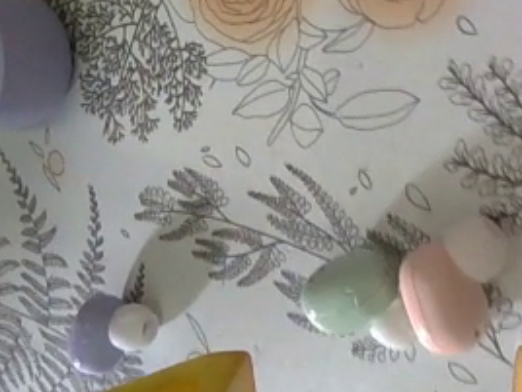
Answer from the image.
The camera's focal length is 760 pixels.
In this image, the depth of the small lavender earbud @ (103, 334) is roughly 20 centimeters.
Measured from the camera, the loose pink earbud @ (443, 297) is 14 centimeters away.
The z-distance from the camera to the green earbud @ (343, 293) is 15 centimeters.
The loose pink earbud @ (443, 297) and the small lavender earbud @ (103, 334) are 10 centimeters apart.
